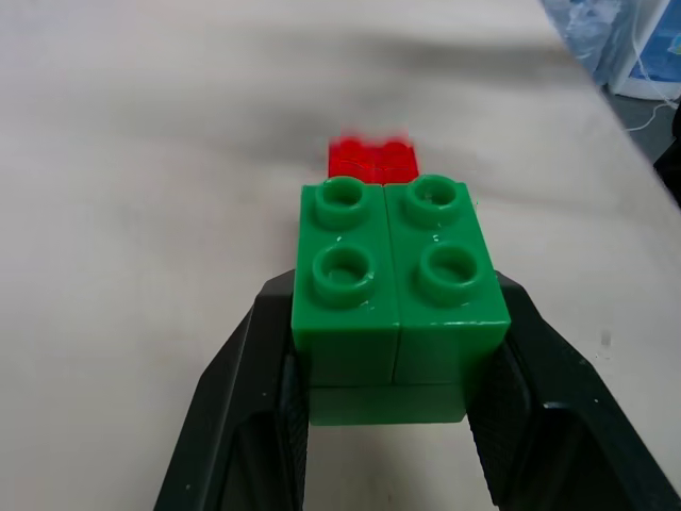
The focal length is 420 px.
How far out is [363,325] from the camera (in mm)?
63

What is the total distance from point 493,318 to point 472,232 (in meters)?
0.018

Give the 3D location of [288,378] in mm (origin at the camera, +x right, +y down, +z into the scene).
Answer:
(-8, 19, 63)

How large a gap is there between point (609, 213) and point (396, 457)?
154 millimetres

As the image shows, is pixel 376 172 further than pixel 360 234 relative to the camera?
Yes

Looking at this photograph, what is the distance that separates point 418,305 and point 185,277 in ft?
0.385

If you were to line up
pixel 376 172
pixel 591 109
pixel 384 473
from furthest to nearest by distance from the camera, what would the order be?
pixel 591 109 > pixel 376 172 > pixel 384 473

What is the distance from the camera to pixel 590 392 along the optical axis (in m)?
0.059

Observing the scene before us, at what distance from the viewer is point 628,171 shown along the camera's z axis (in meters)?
0.209

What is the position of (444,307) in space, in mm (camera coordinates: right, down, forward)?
(15, 8, 65)

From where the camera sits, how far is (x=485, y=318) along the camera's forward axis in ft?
0.209

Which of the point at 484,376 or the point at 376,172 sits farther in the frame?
the point at 376,172

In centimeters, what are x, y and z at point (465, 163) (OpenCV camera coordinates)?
(5.9, -4.4, 20.7)

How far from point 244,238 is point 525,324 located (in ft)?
0.411

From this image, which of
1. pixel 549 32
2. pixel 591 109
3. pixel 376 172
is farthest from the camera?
pixel 549 32

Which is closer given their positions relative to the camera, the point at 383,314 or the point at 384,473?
the point at 383,314

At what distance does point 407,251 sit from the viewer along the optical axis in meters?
0.072

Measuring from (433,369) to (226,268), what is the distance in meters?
0.110

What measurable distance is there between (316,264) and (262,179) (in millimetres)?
137

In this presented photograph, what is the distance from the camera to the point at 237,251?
167 mm

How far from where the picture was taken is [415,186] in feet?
0.258

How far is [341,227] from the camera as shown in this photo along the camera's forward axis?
7.5 cm

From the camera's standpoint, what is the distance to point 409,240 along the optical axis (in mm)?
74
